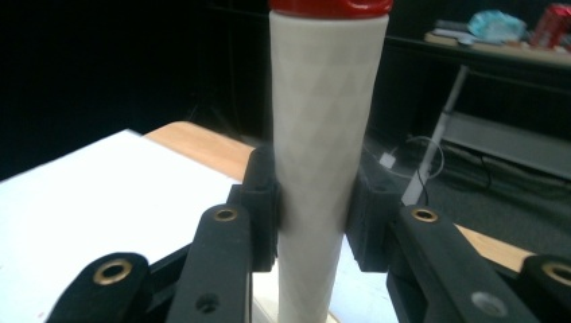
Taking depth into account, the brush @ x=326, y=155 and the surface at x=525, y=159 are 164cm apart.
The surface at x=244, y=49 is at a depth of 132cm.
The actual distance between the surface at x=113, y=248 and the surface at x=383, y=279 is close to 24cm.
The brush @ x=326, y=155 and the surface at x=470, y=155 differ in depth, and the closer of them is the brush @ x=326, y=155.
